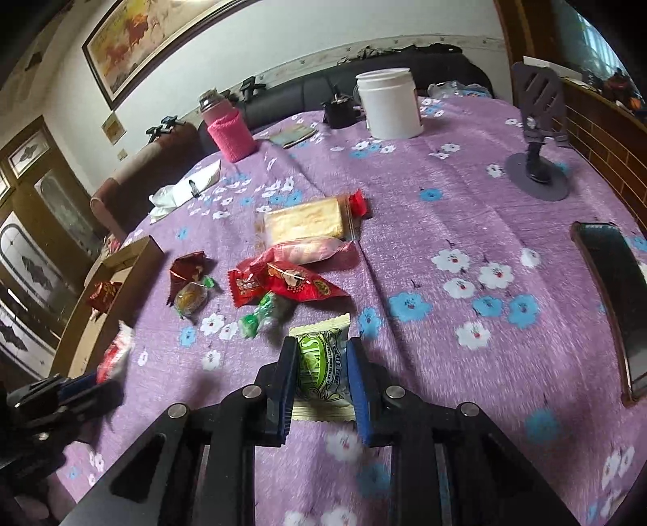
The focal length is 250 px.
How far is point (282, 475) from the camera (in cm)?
10.8
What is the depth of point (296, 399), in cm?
10.8
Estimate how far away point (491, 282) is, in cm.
13.9
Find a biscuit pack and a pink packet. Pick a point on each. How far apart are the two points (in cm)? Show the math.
Biscuit pack: at (307, 218), depth ≈ 21.6 cm
Pink packet: at (316, 249), depth ≈ 18.9 cm
Difference in the image plane ≈ 3.2 cm
Depth difference = 21.6 - 18.9 = 2.7 cm
Distance = √(difference in the image plane² + depth difference²) = √(3.2² + 2.7²) = 4.2 cm
